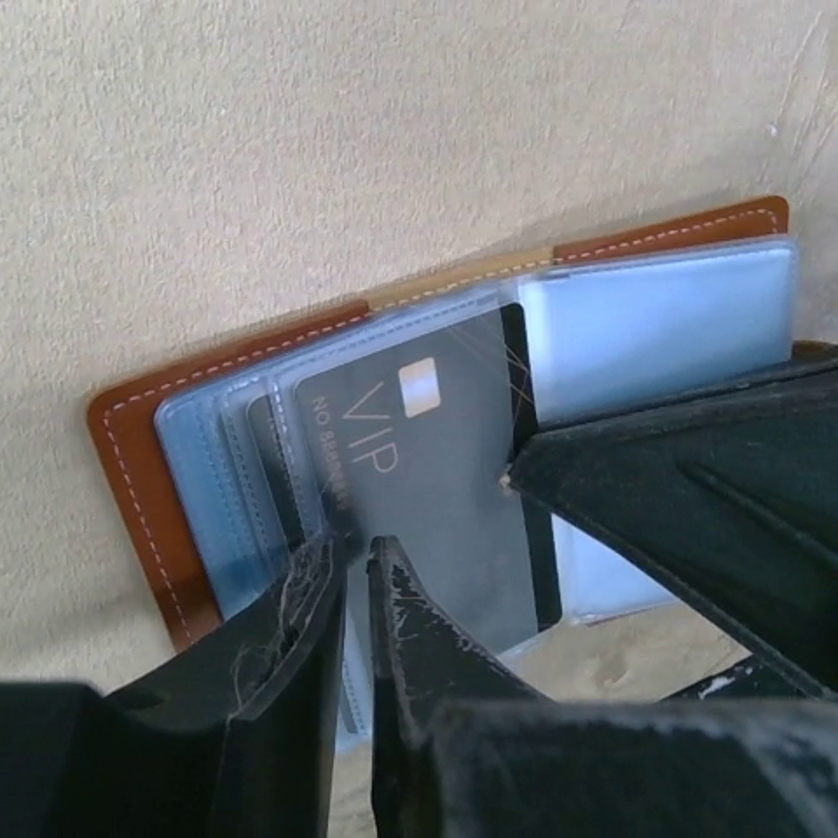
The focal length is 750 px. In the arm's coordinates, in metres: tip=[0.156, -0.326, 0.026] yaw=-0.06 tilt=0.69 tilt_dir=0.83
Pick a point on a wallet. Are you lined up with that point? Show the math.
Wallet: pixel (123, 409)
Where the gripper would land if it went straight down: (319, 518)
Gap right in the image ≈ -0.038 m
Gap up in the image ≈ 0.031 m
Image right, in the arm's axes = (cos(yaw), sin(yaw)) = (cos(-0.06), sin(-0.06)) = (0.998, -0.060)
Image up, in the arm's axes = (-sin(yaw), cos(yaw)) = (0.060, 0.998)
Move = gap right × image right + gap up × image up = -0.038 × (0.998, -0.060) + 0.031 × (0.060, 0.998) = (-0.036, 0.033) m
Target = tip + move = (0.156, -0.326) + (-0.036, 0.033) = (0.120, -0.293) m
Length of the move = √((-0.036)² + 0.033²) = 0.049 m
Lined up (within 0.02 m)? 0.049 ≥ 0.02, so no
